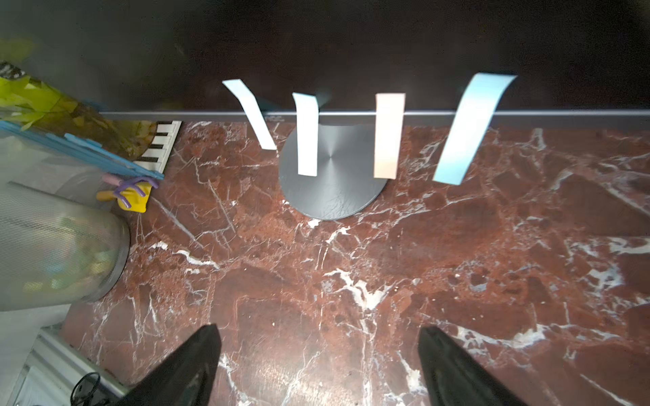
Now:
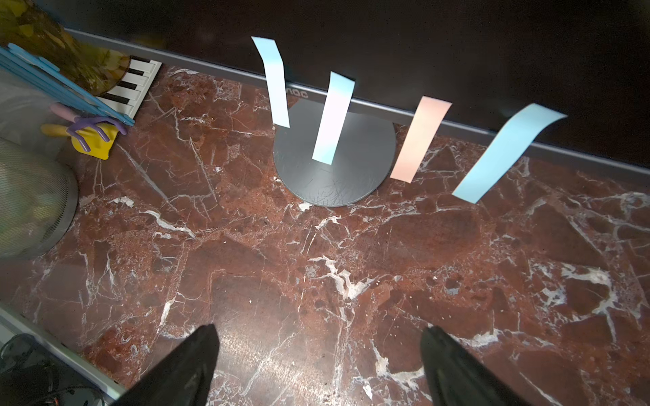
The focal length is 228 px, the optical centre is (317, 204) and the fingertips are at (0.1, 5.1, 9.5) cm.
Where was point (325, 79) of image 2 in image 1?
[292, 100]
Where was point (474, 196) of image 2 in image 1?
[455, 179]
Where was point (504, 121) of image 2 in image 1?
[460, 97]
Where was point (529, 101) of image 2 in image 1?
[475, 72]
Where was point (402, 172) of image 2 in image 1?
[383, 170]
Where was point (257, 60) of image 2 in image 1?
[235, 99]
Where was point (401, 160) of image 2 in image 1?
[378, 158]
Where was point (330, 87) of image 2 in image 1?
[297, 106]
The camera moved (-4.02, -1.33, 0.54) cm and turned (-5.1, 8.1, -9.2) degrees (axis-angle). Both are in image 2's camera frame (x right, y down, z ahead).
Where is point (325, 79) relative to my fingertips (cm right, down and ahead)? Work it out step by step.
Same point in image 1: (292, 100)
Lens distortion: small
Without the rotation = (292, 100) rotated by (5.1, -8.1, 9.2) degrees = (277, 66)
Shift in x = 277 - 325 = -48 px
Pixels from centre = 277 - 317 = -40 px
Depth = (focal length * move right - pixels from centre * move ahead) / shift = (228 * (-4.02) - (-40) * 0.54) / (-48) = (-916.56 - (-21.6)) / (-48) = -894.96 / (-48) = 18.6 cm
Right of the camera ≈ 0.7 cm
Down from the camera ≈ -9.5 cm
From the fingertips = (right, down, depth) - fingertips = (0.7, -9.5, 18.6) - (0.1, 5.1, 9.5) = (0.6, -14.6, 9.1) cm
Between the fingers? no
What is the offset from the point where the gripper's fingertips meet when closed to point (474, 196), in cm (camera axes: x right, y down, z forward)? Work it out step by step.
Same point in image 1: (455, 179)
Lens distortion: small
Without the rotation = (455, 179) rotated by (5.1, -8.1, 9.2) degrees = (419, 179)
Shift in x = 419 - 474 = -55 px
Pixels from centre = 419 - 317 = 102 px
Depth = (focal length * move right - pixels from centre * move ahead) / shift = (228 * (-4.02) - 102 * 0.54) / (-55) = (-916.56 - 55.08) / (-55) = -971.64 / (-55) = 17.7 cm
Right of the camera = (x - centre x) * depth / focal length = (474 - 317) * 17.7 / 228 = 12.2 cm
Down from the camera = (y - centre y) * depth / focal length = (196 - 204) * 17.7 / 228 = -0.6 cm
From the fingertips = (right, down, depth) - fingertips = (12.2, -0.6, 17.7) - (0.1, 5.1, 9.5) = (12.1, -5.7, 8.2) cm
Between the fingers? no
